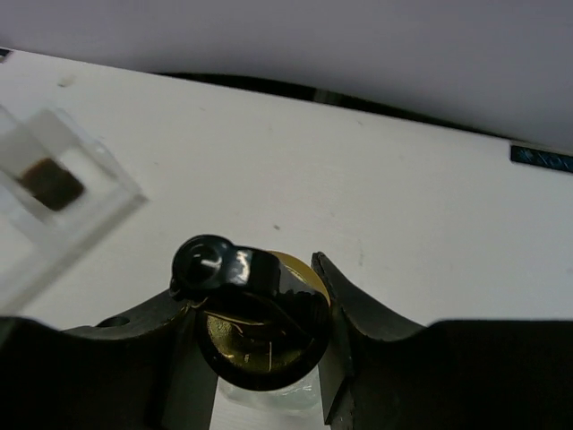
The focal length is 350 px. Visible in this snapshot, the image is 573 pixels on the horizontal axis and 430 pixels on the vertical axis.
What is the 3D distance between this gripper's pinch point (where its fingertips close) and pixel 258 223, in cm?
30.5

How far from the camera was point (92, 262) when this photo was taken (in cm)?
44.4

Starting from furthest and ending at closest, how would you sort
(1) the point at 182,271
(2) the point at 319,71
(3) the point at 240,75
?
(3) the point at 240,75 → (2) the point at 319,71 → (1) the point at 182,271

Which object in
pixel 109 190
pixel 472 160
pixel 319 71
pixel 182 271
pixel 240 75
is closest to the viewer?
pixel 182 271

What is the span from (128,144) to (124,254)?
0.182 metres

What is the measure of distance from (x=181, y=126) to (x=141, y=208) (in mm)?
145

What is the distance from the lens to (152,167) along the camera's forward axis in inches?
19.90

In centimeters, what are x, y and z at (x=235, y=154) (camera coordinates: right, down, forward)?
(-7.3, -9.5, 50.5)

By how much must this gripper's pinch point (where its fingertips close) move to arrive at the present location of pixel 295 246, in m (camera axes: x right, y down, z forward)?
(0.016, 0.016, 0.285)

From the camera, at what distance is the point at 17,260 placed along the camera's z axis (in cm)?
45.1

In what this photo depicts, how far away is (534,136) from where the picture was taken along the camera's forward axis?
0.483 metres

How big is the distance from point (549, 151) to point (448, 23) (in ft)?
0.748

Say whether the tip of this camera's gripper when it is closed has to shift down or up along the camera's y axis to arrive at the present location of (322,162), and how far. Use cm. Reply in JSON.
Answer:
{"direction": "up", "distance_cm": 9.7}

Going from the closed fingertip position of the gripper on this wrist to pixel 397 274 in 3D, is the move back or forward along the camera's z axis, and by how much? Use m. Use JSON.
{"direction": "forward", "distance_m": 0.260}

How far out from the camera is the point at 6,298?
0.402 meters

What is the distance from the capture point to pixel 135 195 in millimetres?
485

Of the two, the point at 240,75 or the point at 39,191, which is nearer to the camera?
the point at 39,191

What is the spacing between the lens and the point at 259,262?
8.5 centimetres

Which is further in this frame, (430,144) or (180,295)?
(430,144)

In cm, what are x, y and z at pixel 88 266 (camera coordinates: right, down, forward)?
(-25.2, 5.9, 44.2)

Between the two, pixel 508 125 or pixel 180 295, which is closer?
pixel 180 295

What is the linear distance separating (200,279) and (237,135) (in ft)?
1.522

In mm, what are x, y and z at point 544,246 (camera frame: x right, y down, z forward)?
(307, 31, 412)

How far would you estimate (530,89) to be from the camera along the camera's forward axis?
429mm

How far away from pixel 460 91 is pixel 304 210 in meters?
0.265

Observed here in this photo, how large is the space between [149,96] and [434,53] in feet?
1.416

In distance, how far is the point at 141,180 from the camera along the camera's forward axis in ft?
1.627
